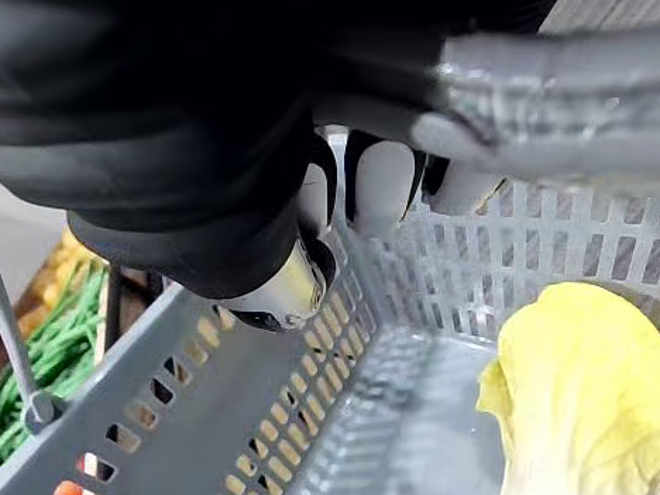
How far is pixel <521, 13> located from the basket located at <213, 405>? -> 23.3 centimeters.
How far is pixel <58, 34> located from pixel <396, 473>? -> 32.7 centimeters.
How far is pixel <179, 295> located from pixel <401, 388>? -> 20.8 centimeters.
